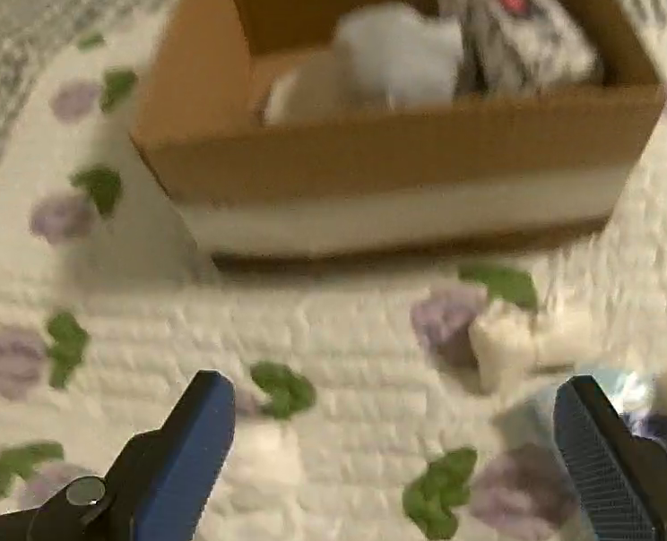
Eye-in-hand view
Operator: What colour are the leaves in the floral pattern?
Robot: Green
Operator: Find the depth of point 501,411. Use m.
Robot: 0.229 m
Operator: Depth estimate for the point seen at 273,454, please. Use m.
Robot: 0.215 m
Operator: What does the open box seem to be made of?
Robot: It seems to be made of cardboard.
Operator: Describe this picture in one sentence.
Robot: A gripper with two jaws reaches over a pale floral cover, where an open box holds a few white and patterned items and some small items lie in front of it.
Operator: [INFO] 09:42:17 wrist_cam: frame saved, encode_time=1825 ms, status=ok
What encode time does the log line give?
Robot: 1825 ms
